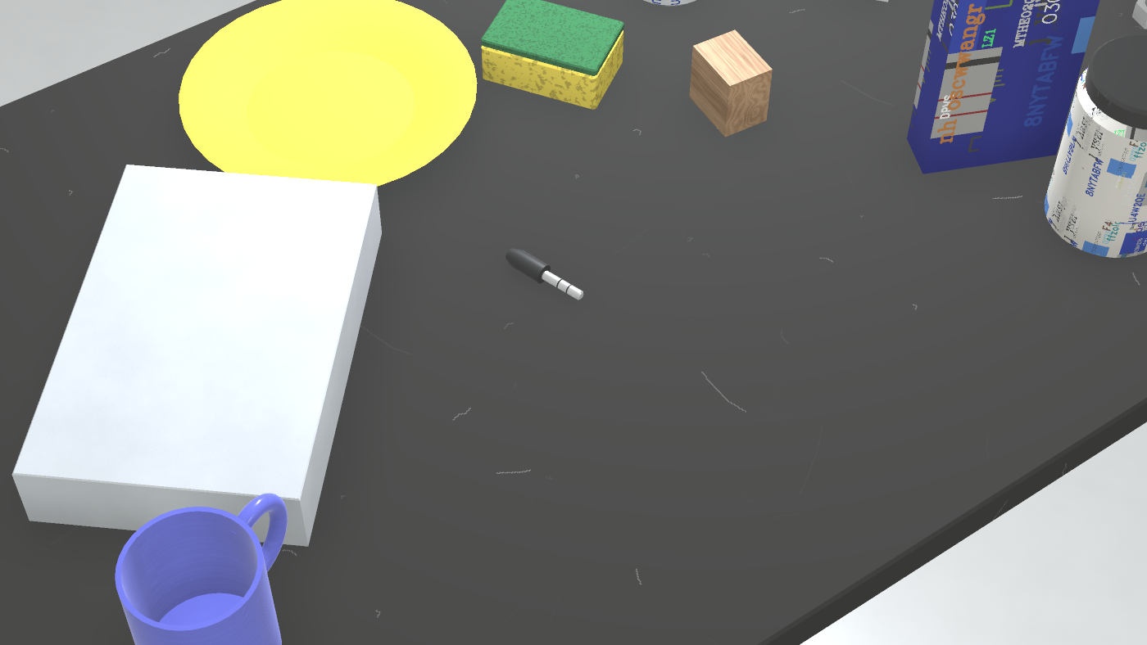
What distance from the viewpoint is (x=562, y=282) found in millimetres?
1180

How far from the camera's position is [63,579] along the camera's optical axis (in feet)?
3.44

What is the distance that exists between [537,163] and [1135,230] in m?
0.39

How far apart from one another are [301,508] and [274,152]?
321 mm

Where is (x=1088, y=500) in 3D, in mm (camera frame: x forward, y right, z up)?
(2031, 559, -194)

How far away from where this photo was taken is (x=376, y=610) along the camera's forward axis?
1035mm

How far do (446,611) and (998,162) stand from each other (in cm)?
50.3

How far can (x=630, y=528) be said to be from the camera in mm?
1072

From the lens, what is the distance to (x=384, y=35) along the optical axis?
1.33 meters

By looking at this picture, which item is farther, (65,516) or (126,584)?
(65,516)

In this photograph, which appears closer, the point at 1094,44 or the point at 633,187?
the point at 633,187

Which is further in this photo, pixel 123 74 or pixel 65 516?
pixel 123 74

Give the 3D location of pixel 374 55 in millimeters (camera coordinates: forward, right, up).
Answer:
(1326, -141, 190)

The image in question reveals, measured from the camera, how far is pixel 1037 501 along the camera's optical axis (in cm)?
203.0

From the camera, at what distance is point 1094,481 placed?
2047mm

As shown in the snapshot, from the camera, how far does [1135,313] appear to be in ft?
3.87

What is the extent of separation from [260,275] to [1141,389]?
54.1cm
